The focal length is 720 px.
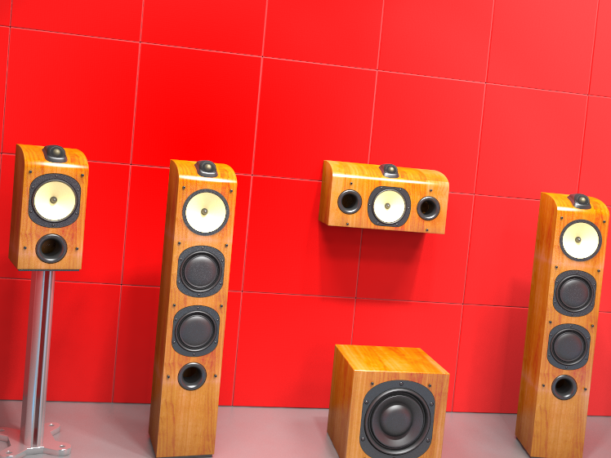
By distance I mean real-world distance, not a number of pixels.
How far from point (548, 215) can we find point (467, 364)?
84 cm

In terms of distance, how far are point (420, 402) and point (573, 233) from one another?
0.88 m

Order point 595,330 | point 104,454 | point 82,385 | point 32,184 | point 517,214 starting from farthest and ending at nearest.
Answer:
point 517,214
point 82,385
point 595,330
point 104,454
point 32,184

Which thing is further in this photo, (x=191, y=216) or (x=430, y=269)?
(x=430, y=269)

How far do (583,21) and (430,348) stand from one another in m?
1.64

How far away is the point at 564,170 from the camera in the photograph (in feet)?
10.8

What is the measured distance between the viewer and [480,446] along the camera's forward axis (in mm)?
2934

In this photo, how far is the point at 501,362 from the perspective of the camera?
10.9 ft

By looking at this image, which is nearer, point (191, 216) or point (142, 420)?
point (191, 216)

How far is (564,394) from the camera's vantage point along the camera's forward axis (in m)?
2.83

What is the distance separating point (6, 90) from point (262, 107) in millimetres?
1014

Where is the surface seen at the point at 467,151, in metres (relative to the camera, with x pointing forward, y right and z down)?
(3.20, 0.72, -0.35)

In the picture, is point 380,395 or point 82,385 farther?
point 82,385

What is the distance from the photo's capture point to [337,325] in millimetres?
3196

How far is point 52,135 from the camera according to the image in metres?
2.93

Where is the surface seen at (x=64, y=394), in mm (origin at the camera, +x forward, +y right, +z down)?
(3046, -991, 682)

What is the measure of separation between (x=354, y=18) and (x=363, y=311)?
127cm

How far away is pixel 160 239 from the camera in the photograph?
9.97 ft

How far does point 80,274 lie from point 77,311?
15 centimetres

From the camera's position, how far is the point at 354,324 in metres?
3.21

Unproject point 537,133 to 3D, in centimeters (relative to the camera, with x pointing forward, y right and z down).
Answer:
(324, 105, -43)

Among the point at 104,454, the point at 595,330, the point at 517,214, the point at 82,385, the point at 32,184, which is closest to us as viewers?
the point at 32,184

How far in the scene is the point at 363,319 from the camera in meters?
3.21
